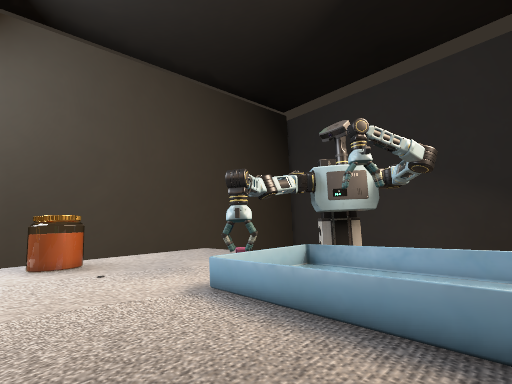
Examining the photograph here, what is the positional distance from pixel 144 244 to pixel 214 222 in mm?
718

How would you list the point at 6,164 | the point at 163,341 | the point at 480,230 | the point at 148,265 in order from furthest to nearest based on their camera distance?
the point at 480,230, the point at 6,164, the point at 148,265, the point at 163,341

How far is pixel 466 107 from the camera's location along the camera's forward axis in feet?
7.515

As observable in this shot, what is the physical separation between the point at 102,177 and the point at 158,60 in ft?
4.341

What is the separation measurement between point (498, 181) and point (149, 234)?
9.274 ft

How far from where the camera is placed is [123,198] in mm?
2205

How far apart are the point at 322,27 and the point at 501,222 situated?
2104 millimetres

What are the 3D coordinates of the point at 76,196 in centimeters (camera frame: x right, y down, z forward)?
(-130.9, 3.3, 198.9)

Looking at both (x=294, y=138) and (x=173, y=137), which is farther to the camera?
(x=294, y=138)

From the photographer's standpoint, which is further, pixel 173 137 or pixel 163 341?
pixel 173 137

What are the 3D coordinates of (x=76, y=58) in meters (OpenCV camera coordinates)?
(-1.375, -1.023, 2.089)

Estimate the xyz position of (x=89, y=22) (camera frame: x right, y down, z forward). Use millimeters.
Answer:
(-1314, -1338, 2153)

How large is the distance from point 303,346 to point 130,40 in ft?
9.174

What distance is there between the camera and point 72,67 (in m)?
2.064

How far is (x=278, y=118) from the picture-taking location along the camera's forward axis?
11.883ft

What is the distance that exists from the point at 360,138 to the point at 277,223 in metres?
2.420

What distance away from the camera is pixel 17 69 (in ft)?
6.045

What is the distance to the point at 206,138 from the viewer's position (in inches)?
110.74

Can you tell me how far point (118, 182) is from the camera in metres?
2.193

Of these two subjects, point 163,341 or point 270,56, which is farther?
point 270,56

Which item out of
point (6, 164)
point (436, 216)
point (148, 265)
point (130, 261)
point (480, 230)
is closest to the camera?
point (148, 265)

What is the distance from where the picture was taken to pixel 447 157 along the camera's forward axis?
2372 millimetres

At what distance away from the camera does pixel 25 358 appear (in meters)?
0.307
